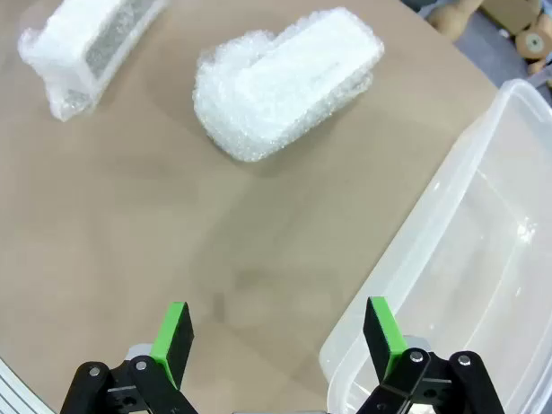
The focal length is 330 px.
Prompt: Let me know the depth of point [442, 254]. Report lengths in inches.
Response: 11.3 in

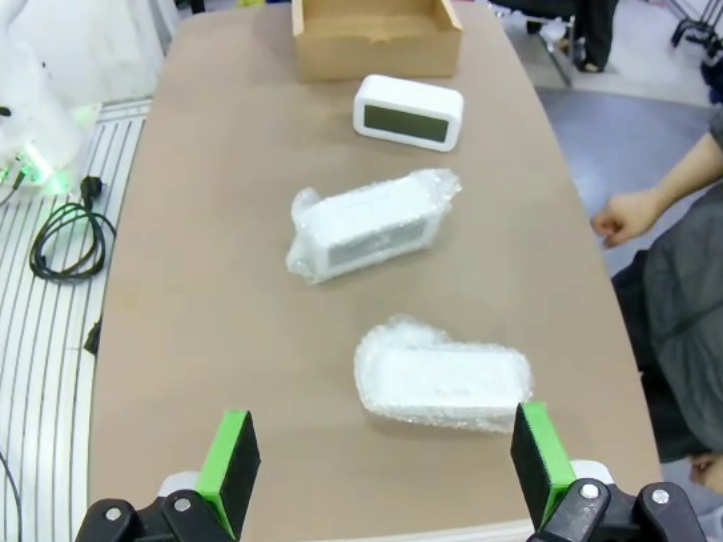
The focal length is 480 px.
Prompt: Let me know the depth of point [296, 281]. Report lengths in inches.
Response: 20.7 in

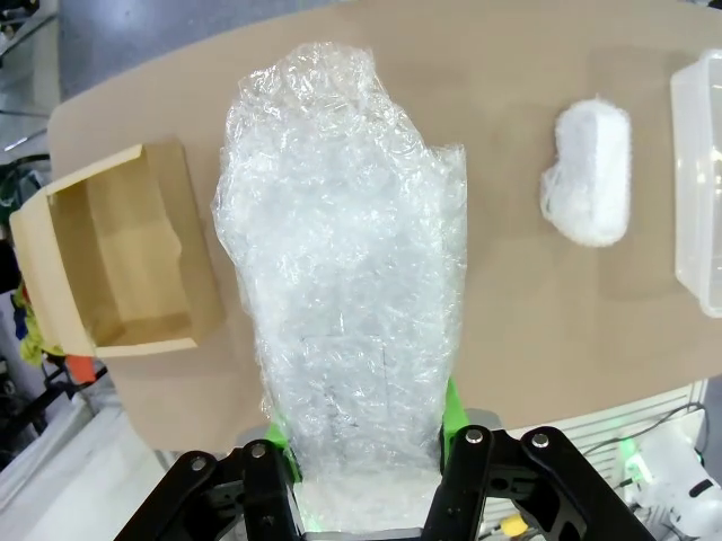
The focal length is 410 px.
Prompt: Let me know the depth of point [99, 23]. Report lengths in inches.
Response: 48.0 in

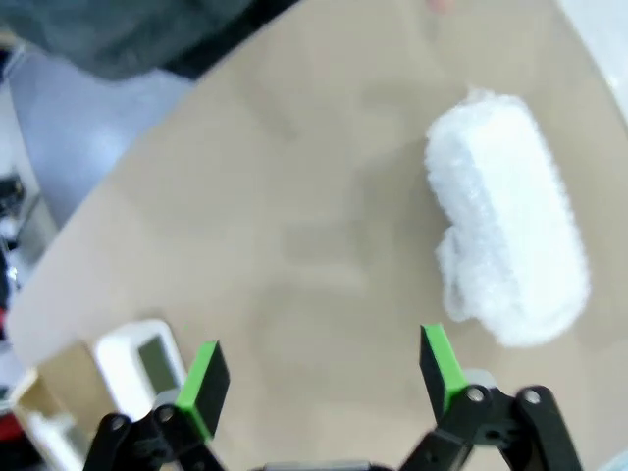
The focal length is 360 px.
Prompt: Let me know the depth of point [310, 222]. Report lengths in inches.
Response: 11.5 in

